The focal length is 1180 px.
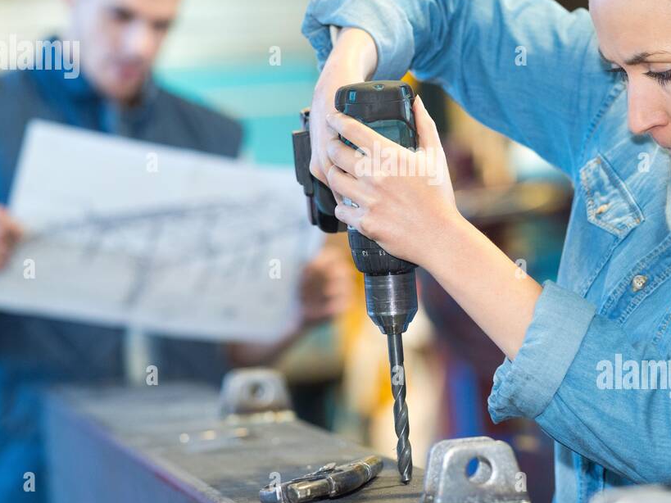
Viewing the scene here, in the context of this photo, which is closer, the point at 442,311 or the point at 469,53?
the point at 469,53

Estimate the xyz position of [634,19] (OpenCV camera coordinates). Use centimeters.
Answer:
(26, -20, 102)

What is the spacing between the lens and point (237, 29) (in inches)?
194

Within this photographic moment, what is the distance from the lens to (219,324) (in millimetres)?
2299

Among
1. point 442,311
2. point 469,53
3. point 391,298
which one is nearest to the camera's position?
point 391,298

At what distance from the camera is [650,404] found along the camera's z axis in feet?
2.96

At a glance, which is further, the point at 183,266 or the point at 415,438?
the point at 415,438

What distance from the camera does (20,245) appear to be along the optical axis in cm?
215

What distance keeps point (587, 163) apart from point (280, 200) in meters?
1.17

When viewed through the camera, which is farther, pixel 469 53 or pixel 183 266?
pixel 183 266

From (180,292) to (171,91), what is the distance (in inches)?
20.9

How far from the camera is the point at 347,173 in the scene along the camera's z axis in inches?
39.9

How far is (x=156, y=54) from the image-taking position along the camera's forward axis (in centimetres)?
246

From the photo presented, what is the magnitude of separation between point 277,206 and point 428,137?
1326mm

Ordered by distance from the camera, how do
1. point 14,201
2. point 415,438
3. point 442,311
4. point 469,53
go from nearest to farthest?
1. point 469,53
2. point 14,201
3. point 442,311
4. point 415,438

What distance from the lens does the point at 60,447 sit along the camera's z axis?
200 cm

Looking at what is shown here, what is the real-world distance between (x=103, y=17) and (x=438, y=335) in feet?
4.25

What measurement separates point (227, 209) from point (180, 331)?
27cm

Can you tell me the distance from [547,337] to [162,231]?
4.92ft

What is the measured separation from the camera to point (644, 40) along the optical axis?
1.02 meters

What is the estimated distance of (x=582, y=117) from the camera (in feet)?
4.19

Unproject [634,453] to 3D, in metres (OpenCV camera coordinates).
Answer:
(0.23, 0.16, 0.92)

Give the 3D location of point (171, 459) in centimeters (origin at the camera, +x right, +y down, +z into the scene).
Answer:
(-18, 23, 131)
